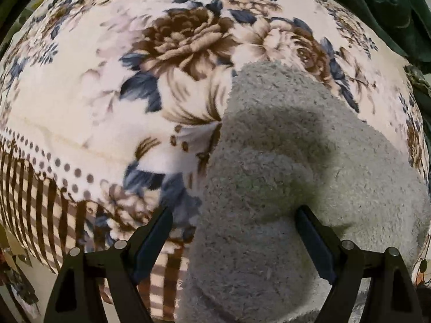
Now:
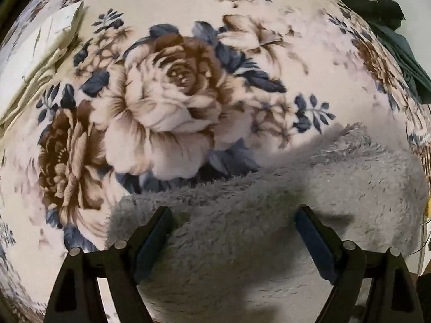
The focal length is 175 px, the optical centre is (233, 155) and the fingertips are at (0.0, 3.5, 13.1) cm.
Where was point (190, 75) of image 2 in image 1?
[310, 61]
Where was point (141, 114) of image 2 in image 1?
[272, 55]
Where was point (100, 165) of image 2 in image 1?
[222, 57]
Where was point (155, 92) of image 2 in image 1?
[285, 52]
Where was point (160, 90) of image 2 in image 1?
[290, 54]
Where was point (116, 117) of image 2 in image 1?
[252, 44]
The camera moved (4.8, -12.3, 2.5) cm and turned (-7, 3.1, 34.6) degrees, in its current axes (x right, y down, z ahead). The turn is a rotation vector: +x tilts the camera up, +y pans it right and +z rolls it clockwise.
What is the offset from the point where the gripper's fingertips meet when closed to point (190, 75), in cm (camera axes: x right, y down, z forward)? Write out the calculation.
Match in image 1: (310, 61)
Lens distortion: too large to triangulate
Estimated depth: about 18.6 cm
Right of the camera: about -5.0 cm
Down from the camera: about -9.4 cm
From the fingertips = (right, down, depth) - fingertips = (-5.0, -9.4, 18.6) - (0.0, 3.5, 13.1) = (-5.0, -12.9, 5.5) cm
Between the fingers? no
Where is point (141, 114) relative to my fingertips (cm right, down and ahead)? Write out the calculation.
Match in image 1: (272, 55)
Lens distortion: too large to triangulate
Estimated depth: about 16.9 cm
Right of the camera: about -10.0 cm
Down from the camera: about -4.6 cm
From the fingertips = (right, down, depth) - fingertips = (-10.0, -4.6, 16.9) - (0.0, 3.5, 13.1) = (-10.0, -8.1, 3.8) cm
Between the fingers? no
